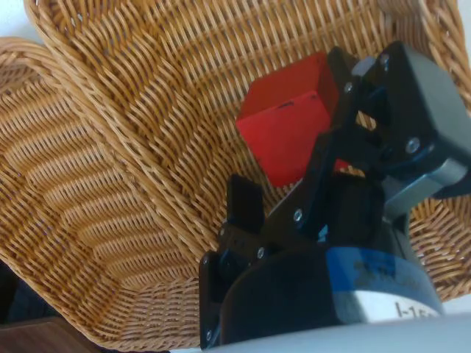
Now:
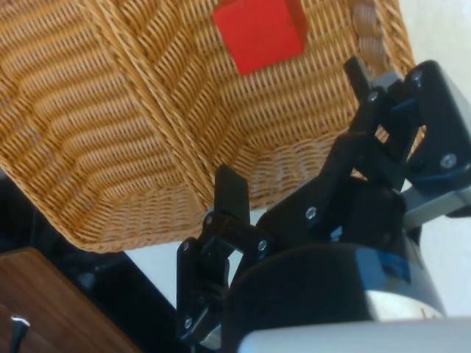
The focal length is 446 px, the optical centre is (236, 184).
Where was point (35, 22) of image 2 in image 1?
[37, 113]
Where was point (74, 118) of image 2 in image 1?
[88, 209]
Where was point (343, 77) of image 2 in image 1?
hidden
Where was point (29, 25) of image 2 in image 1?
[30, 116]
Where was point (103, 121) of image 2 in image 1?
[119, 211]
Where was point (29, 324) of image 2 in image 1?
out of view
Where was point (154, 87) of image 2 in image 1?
[171, 196]
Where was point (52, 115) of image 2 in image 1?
[64, 205]
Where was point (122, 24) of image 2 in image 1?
[128, 132]
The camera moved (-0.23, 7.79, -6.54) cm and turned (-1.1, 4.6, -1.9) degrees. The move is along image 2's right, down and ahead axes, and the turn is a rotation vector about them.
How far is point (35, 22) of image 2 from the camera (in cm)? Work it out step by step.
Same point in image 1: (37, 113)
Lens distortion: small
Without the rotation = (37, 113) rotated by (1.1, -4.6, 1.9) degrees = (-6, 94)
Parallax in y = 94 - 22 = 72 px
Pixels from centre = 94 - 184 = -90 px
Depth = (focal length * move down - pixels from centre * move ahead) / parallax = (446 * 7.79 - (-90) * (-6.54)) / 72 = (3474.34 - 588.6) / 72 = 2885.74 / 72 = 40.1 cm
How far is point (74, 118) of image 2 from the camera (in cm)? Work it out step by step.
Same point in image 1: (88, 209)
Lens distortion: small
Without the rotation = (88, 209) rotated by (1.1, -4.6, 1.9) degrees = (47, 195)
Parallax in y = 195 - 118 = 77 px
Pixels from centre = 195 - 184 = 11 px
Depth = (focal length * move down - pixels from centre * move ahead) / parallax = (446 * 7.79 - 11 * (-6.54)) / 77 = (3474.34 - (-71.94)) / 77 = 3546.28 / 77 = 46.1 cm
